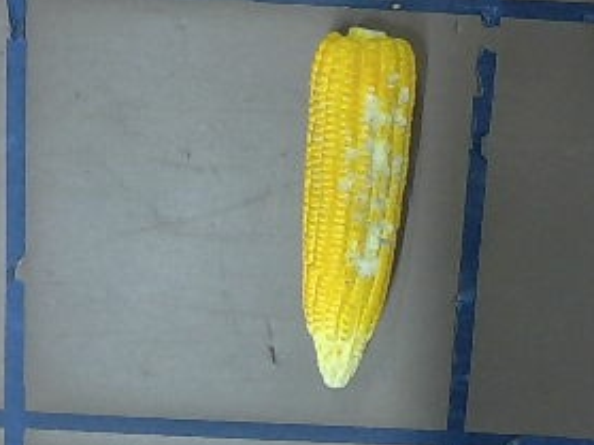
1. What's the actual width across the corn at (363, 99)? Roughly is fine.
5 centimeters
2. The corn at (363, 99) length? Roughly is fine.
18 centimeters
